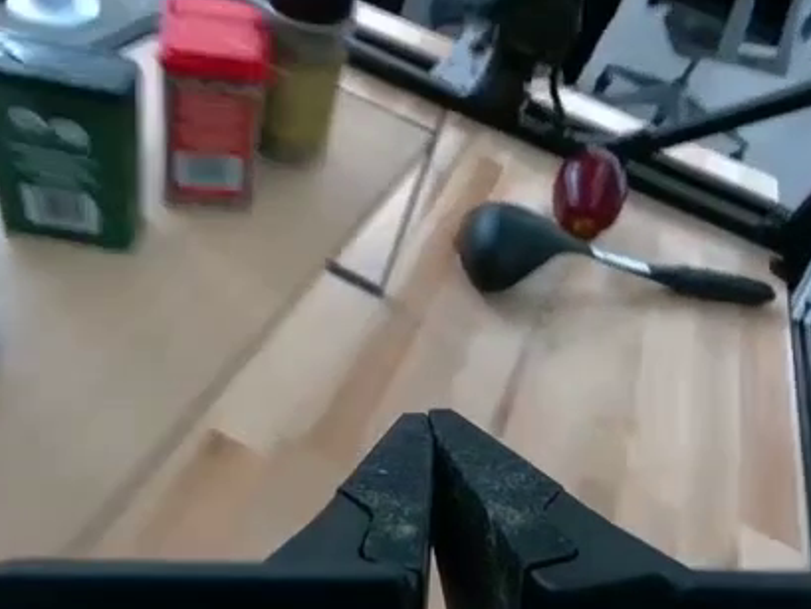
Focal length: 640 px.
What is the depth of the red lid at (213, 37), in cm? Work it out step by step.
Physical size ≈ 4.4 cm
Edges: (161, 33), (265, 41)
Size in pixels = √((265 − 161)² + (41 − 33)²) = 104 px
Depth = focal length × physical size / size in pixels = 640 × 4.4 / 104 = 27.1 cm
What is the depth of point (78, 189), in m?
0.266
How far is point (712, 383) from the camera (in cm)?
54.1
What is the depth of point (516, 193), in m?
0.667
